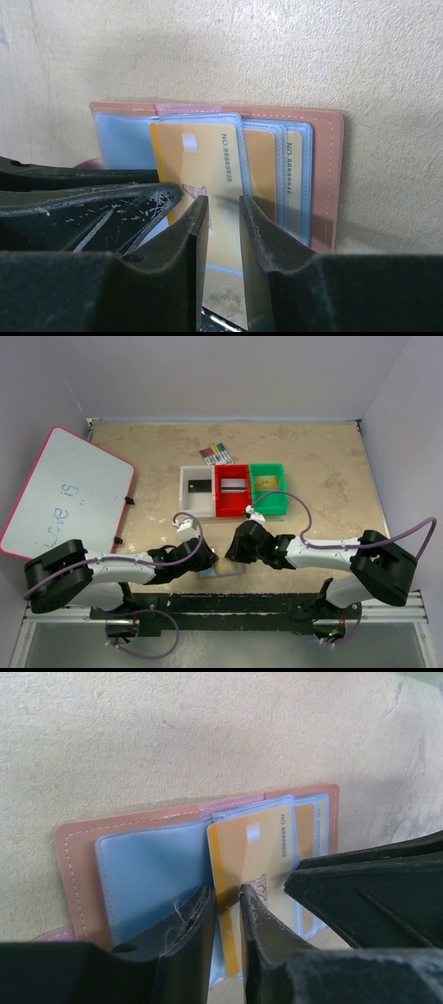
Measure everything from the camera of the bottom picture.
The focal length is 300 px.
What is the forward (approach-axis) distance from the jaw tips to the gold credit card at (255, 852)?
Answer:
2.2 centimetres
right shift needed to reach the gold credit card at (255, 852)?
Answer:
yes
